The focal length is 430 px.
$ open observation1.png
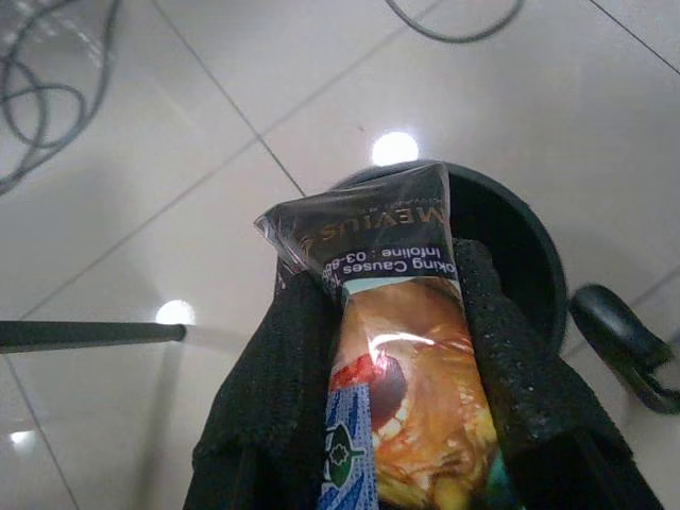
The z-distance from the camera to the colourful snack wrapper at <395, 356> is seven centimetres.
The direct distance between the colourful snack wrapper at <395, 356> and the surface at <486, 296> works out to two centimetres.
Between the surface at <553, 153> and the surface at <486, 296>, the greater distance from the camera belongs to the surface at <553, 153>.
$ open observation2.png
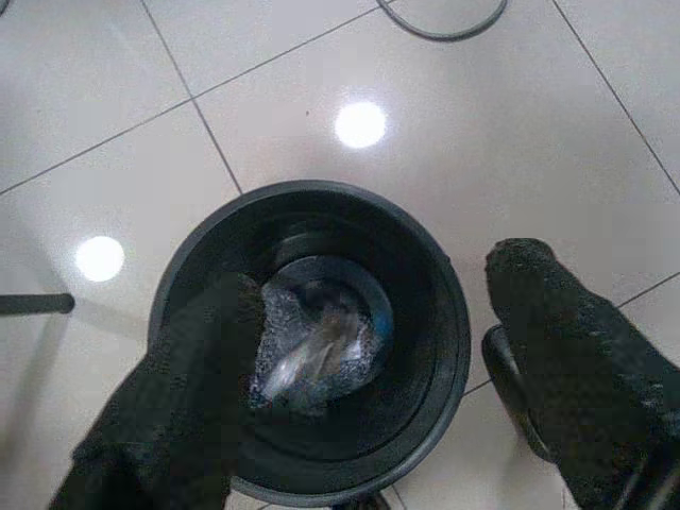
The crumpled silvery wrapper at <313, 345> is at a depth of fifty-two centimetres.
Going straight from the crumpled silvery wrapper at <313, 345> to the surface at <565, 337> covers forty-seven centimetres.
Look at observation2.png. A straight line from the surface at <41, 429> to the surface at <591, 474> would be sixty-eight centimetres long.
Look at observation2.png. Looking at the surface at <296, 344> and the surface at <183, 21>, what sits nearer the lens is the surface at <296, 344>.
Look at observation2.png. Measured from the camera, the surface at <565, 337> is seven centimetres away.
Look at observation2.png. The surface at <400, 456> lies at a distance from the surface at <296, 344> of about twenty-two centimetres.
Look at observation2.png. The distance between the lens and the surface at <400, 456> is thirty-two centimetres.
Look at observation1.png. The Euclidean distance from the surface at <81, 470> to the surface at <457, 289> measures seventy-five centimetres.
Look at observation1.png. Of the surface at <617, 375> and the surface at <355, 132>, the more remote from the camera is the surface at <355, 132>.
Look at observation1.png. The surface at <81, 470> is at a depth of sixty-three centimetres.
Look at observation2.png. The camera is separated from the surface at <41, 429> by fifty-six centimetres.
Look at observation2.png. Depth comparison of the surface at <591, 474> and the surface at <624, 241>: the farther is the surface at <624, 241>.
